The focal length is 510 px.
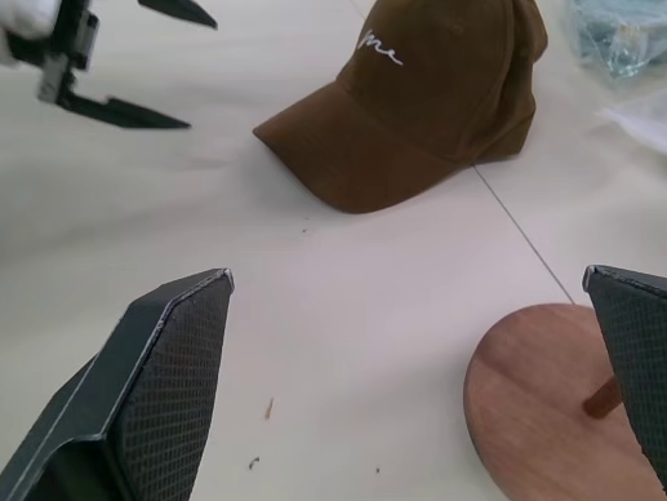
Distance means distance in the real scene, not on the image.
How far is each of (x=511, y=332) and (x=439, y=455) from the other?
0.308ft

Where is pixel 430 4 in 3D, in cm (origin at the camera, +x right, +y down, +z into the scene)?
(7.1, -18.0, 37.0)

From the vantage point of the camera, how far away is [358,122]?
389mm

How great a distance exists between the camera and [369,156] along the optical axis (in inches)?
15.37

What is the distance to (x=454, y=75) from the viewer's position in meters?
0.38

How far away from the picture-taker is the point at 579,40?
52.7 cm

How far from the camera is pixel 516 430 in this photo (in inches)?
11.03

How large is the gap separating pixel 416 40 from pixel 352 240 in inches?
6.08

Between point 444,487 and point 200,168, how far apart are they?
297 mm

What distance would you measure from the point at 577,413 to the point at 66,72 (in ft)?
1.18

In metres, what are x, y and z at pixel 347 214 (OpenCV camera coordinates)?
(0.011, -0.028, 0.398)

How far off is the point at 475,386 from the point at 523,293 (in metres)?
0.10

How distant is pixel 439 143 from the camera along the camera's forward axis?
16.00 inches

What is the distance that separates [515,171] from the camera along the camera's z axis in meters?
0.45

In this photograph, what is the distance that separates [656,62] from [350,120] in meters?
0.36

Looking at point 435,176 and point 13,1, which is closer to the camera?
point 13,1

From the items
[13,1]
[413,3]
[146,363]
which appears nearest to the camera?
[146,363]

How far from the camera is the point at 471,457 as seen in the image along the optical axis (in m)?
0.28

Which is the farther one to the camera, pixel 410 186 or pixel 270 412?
pixel 410 186

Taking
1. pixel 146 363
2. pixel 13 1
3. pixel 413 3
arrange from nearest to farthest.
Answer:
pixel 146 363
pixel 13 1
pixel 413 3

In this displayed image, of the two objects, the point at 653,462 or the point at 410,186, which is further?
the point at 410,186

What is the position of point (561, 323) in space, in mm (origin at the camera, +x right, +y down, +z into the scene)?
(150, 48, 331)

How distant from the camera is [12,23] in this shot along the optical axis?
0.818ft
